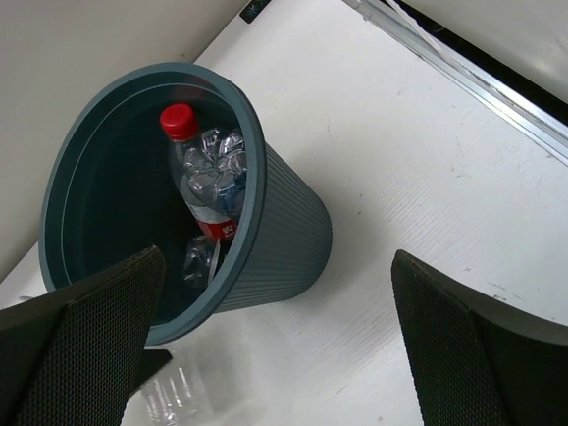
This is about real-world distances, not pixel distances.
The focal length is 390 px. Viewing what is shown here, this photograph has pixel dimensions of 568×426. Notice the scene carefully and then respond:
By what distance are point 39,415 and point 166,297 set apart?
303 millimetres

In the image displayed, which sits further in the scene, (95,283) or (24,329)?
(95,283)

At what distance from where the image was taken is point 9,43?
49.7 centimetres

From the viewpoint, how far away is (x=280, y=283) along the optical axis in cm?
37.9

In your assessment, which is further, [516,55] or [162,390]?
[162,390]

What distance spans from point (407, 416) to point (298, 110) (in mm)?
405

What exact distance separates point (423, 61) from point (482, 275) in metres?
0.271

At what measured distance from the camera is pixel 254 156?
263 millimetres

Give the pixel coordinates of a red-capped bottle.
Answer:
(180,123)

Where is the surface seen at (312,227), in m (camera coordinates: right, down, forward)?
(0.031, 0.015, 0.413)

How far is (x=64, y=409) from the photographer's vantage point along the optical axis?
88 millimetres

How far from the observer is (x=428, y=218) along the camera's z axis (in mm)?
438

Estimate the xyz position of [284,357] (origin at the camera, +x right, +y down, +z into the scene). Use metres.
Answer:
(0.000, 0.182, 0.480)

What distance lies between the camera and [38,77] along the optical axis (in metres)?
0.545

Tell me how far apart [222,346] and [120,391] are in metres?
0.426

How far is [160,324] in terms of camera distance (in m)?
0.291

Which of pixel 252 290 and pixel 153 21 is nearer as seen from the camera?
pixel 252 290

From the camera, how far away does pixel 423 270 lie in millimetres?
118
